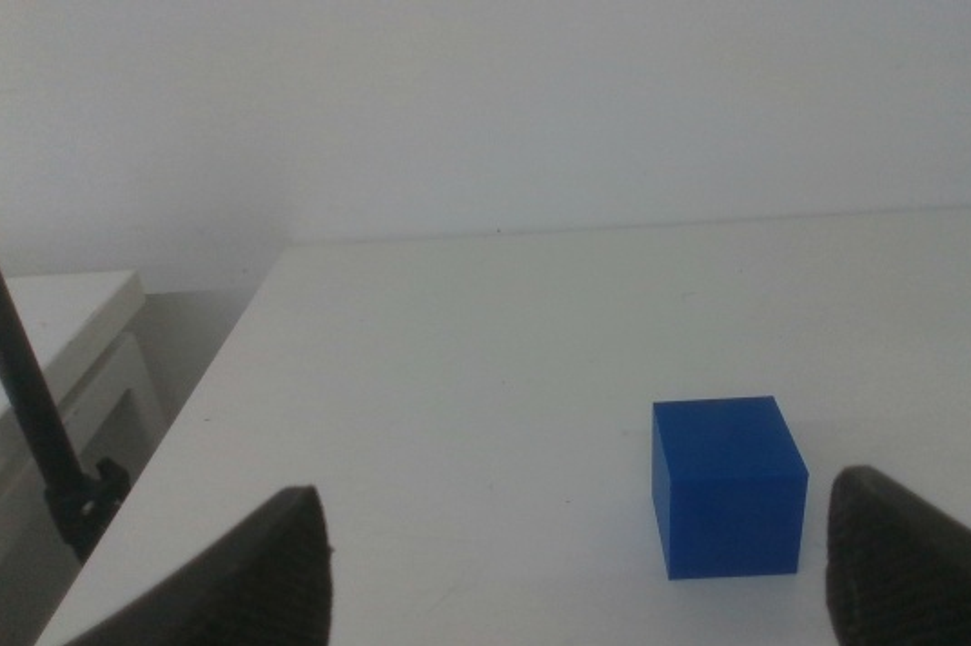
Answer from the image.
which way to nudge the arm for the thin dark rod, left or right
left
Quick check: fingertips to the thin dark rod, along the approach axis, how far? [centimeters]
26.3 cm
how much to nudge the hand left or right for the blue cube
[centimeters]
right 5.7 cm
Tell me the along-axis distance from the gripper's tips to the blue cube. [centimeters]
15.4 cm
